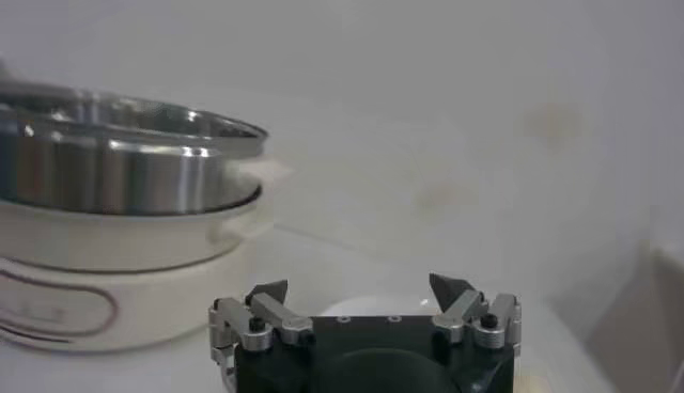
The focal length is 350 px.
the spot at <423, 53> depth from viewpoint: 60.1 centimetres.
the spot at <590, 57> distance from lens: 55.9 centimetres.
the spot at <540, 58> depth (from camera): 57.1 centimetres.
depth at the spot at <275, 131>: 66.9 centimetres.
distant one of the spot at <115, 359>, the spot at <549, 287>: The spot at <549, 287>.
